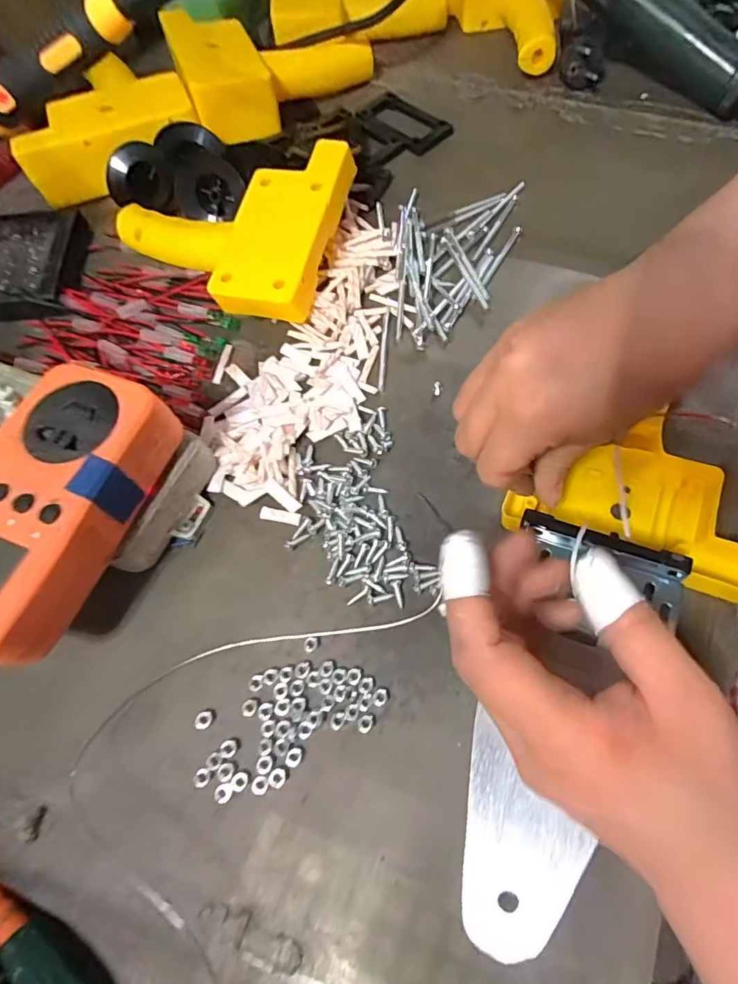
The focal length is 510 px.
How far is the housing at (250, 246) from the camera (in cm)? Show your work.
Edge pixels: (115, 223), (339, 223)
Physical size ≈ 15.1 cm
Size in the image = 339 - 115 = 224 px
Distance from the camera = focal length × physical size / size in the image = 510 × 15.1 / 224 = 34.4 cm
